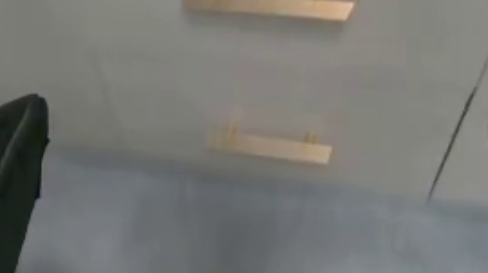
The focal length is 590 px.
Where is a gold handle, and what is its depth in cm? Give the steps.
Position in the image: (302, 150)
Opposite edges: (210, 135), (330, 151)
Span in pixels = √((330 - 210)² + (151 - 135)²) = 121 px
Physical span ≈ 14.8 cm
Distance = focal length × physical span / span in pixels = 590 × 14.8 / 121 = 72.2 cm
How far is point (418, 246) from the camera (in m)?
0.84
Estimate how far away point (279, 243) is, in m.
0.86
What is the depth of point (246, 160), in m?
0.79
